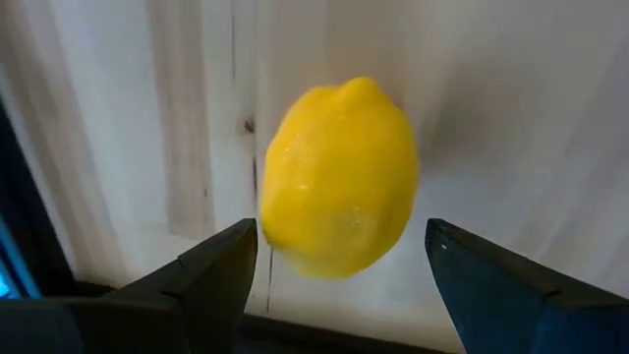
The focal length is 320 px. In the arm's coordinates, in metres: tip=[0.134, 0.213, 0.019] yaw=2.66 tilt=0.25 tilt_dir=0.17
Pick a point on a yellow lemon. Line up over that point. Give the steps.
Yellow lemon: pixel (338, 177)
Where the gripper would land: (346, 235)
Error right in the image ≈ -0.002 m
Error up in the image ≈ 0.028 m
Image right, in the arm's axes = (cos(yaw), sin(yaw)) = (cos(2.66), sin(2.66)) = (-0.886, 0.463)
Image up, in the arm's axes = (-sin(yaw), cos(yaw)) = (-0.463, -0.886)
Move = error right · image right + error up · image up = -0.002 · (-0.886, 0.463) + 0.028 · (-0.463, -0.886) = (-0.011, -0.026) m
Goal = tip + move = (0.134, 0.213) + (-0.011, -0.026) = (0.123, 0.187) m
Length of the move = √((-0.011)² + (-0.026)²) = 0.028 m
Already lined up (within 0.02 m)? 0.028 ≥ 0.02, so no
